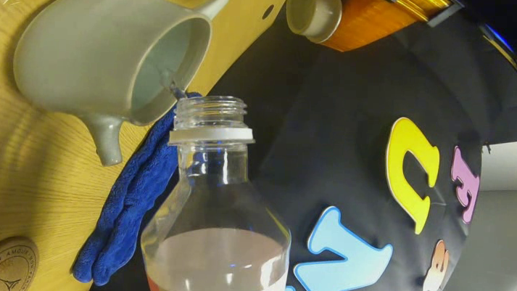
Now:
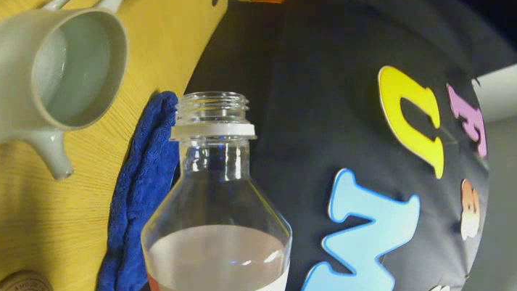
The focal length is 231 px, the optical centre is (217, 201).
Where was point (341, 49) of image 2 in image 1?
[368, 94]
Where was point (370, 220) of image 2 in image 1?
[343, 258]
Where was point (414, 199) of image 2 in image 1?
[388, 248]
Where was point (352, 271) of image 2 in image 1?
out of view
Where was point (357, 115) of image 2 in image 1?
[360, 159]
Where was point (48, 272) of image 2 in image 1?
[40, 241]
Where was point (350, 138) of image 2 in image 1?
[347, 179]
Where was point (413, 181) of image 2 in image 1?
[392, 231]
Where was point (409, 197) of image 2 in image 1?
[384, 245]
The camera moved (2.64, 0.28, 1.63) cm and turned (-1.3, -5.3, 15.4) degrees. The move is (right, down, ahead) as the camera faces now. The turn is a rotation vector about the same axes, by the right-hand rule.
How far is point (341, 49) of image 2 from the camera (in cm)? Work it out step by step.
In image 1: (368, 94)
Lens distortion: too large to triangulate
Depth by eye ≈ 41.0 cm
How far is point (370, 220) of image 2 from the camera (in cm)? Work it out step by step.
In image 1: (343, 258)
Lens distortion: too large to triangulate
Depth by eye ≈ 45.5 cm
